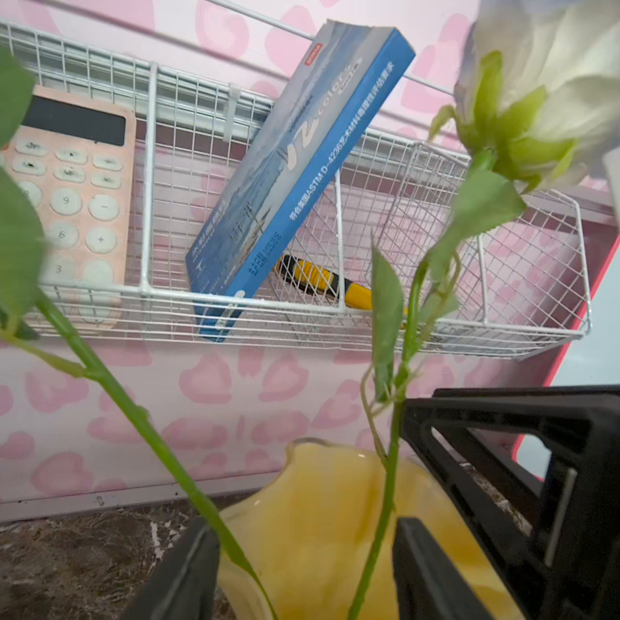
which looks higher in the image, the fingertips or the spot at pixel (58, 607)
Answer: The fingertips
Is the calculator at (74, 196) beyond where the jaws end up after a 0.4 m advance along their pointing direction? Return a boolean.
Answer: False
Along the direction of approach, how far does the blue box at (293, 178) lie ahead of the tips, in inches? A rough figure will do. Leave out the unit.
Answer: 6
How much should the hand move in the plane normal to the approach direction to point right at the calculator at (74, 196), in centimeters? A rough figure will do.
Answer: 13 left and 5 up
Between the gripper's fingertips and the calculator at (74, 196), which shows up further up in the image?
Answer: The calculator at (74, 196)
